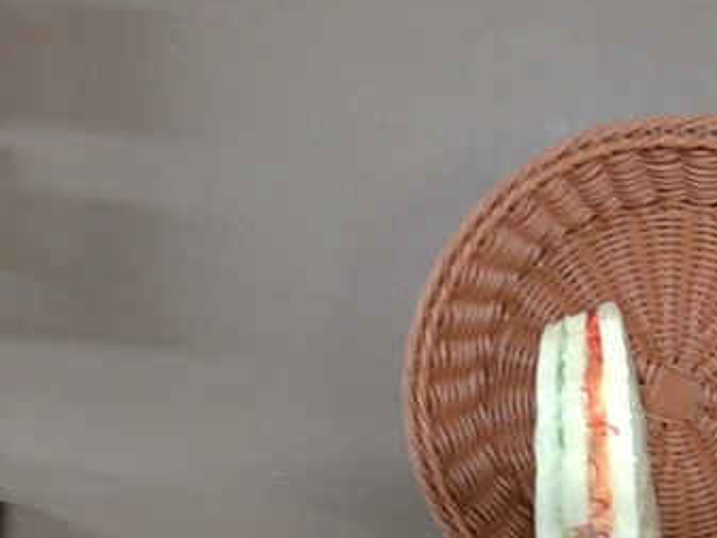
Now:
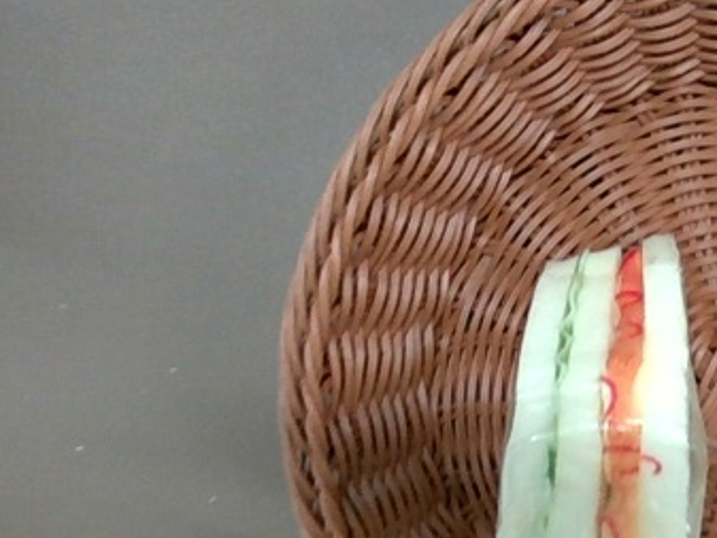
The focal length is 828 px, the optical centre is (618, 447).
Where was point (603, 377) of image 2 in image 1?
[583, 387]
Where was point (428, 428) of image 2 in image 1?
[488, 431]
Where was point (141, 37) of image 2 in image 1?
[291, 224]
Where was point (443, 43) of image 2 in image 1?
[474, 217]
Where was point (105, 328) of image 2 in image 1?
[286, 398]
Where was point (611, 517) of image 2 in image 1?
[594, 459]
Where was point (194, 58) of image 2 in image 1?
[323, 232]
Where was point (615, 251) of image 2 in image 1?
[583, 315]
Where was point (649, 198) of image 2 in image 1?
[600, 279]
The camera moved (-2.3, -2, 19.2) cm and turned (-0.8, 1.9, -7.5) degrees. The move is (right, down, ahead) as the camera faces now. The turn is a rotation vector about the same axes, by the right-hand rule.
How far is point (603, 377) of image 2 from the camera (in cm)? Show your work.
Same point in image 1: (583, 387)
Lens distortion: small
Without the rotation = (583, 387) rotated by (0.8, -1.9, 7.5) degrees = (564, 369)
Disparity in x = 564 - 603 = -39 px
Pixels from centre = 564 - 618 = -54 px
Depth = (focal length × move right - pixels from centre × move ahead) / disparity = (828 × (-2.3) - (-54) × 19.2) / (-39) = (-1904.4 - (-1036.8)) / (-39) = -867.6 / (-39) = 22.2 cm
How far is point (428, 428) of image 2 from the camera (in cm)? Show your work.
Same point in image 1: (488, 431)
Lens distortion: small
Without the rotation = (488, 431) rotated by (0.8, -1.9, 7.5) degrees = (464, 401)
Disparity in x = 464 - 428 = 36 px
Pixels from centre = 464 - 618 = -154 px
Depth = (focal length × move right - pixels from centre × move ahead) / disparity = (828 × (-2.3) - (-154) × 19.2) / 36 = (-1904.4 - (-2956.8)) / 36 = 1052.4 / 36 = 29.2 cm
